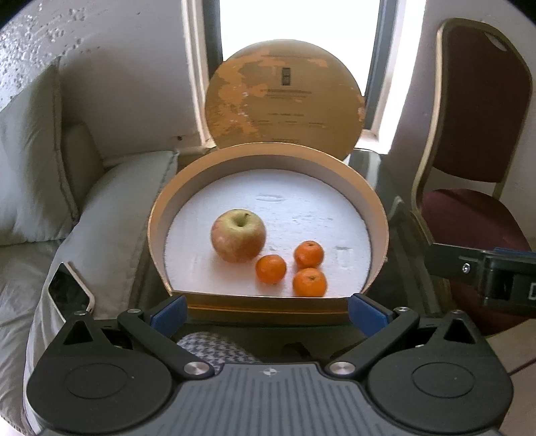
<question>Measured from the camera, what are the coordinates of the lid along x forward, y left, z up? Please use cm.</question>
<answer>(52.2, -1.5, 34.6)</answer>
<question>In the camera's frame, with x forward, y left, z up, what is the (x, y, z) position of the yellow-green apple in cm?</question>
<answer>(36.0, 5.3, 0.6)</answer>
